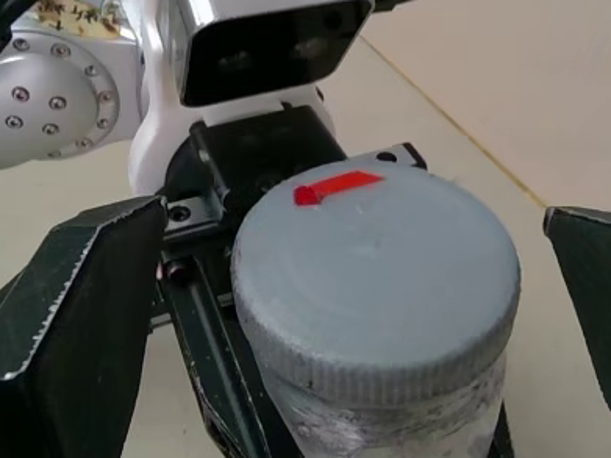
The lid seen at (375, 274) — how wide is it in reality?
About 1.8 inches.

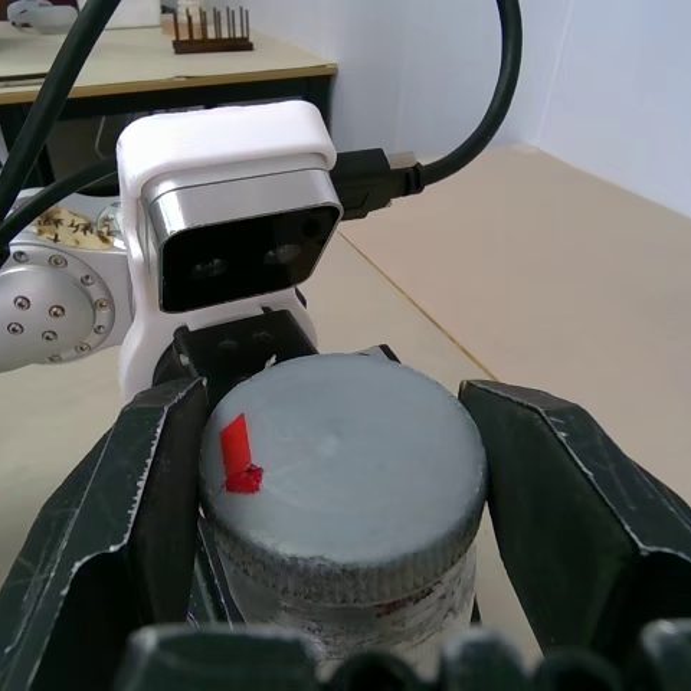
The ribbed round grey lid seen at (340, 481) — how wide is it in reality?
About 1.7 inches.

